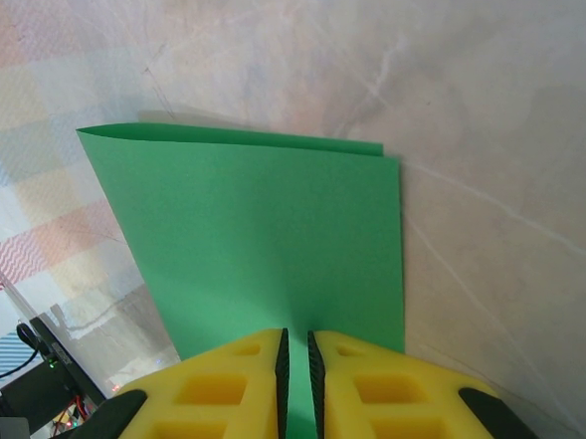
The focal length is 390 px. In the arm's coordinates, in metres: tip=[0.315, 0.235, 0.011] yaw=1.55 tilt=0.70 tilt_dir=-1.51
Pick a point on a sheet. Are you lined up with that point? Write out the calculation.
Sheet: at (271, 230)
Spot straight below the gripper: (307, 342)
Gap right in the picture ≈ -0.009 m
Gap up in the picture ≈ 0.031 m
Picture right, in the arm's axes = (cos(yaw), sin(yaw)) = (cos(1.55), sin(1.55)) = (0.021, 1.000)
Picture up, in the arm's axes = (-sin(yaw), cos(yaw)) = (-1.000, 0.021)
Move = gap right * picture right + gap up * picture up = -0.009 * (0.021, 1.000) + 0.031 * (-1.000, 0.021) = (-0.031, -0.008) m
Goal = tip + move = (0.315, 0.235) + (-0.031, -0.008) = (0.284, 0.227) m
Distance to move = sqrt((-0.031)^2 + (-0.008)^2) = 0.032 m
Lined up (within 0.02 m)? 0.032 >= 0.02, so no
